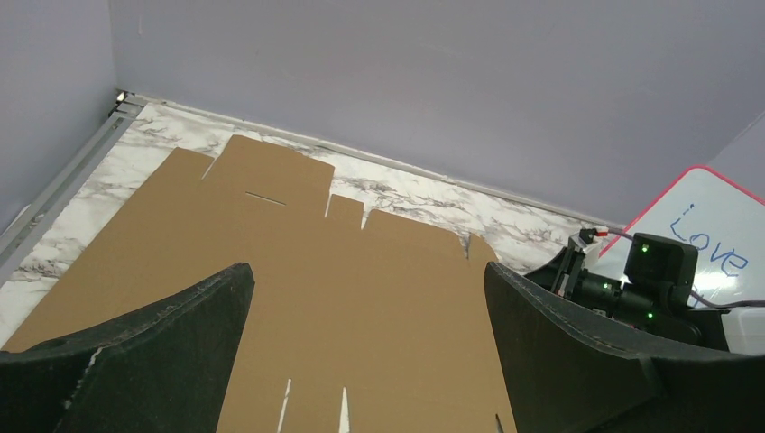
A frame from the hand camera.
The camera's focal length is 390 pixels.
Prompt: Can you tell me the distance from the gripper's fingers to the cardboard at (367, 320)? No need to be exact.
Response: Approx. 35 centimetres.

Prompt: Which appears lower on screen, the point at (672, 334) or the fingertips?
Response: The point at (672, 334).

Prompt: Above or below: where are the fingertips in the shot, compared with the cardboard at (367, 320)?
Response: Above.

